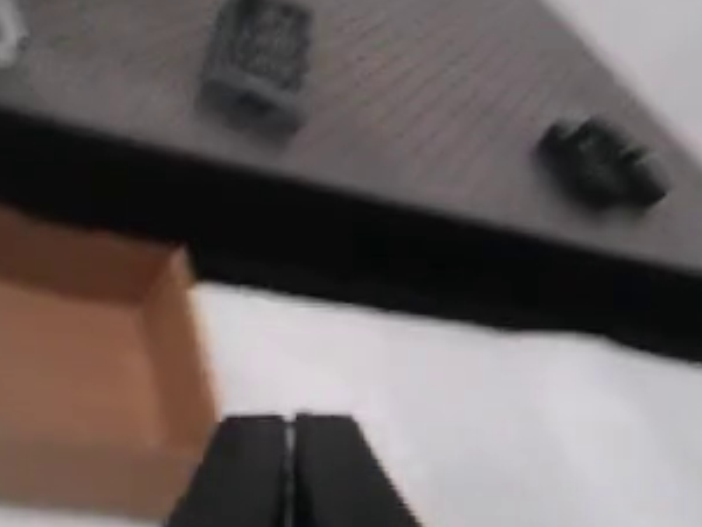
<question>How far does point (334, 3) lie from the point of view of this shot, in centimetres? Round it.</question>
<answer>102 centimetres.</answer>
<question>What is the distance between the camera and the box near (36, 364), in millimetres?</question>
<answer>569 millimetres.</answer>
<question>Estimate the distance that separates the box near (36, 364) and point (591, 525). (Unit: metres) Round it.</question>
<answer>0.34 metres.</answer>
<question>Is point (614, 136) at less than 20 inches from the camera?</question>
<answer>No.</answer>
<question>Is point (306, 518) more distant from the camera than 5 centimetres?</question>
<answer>Yes.</answer>
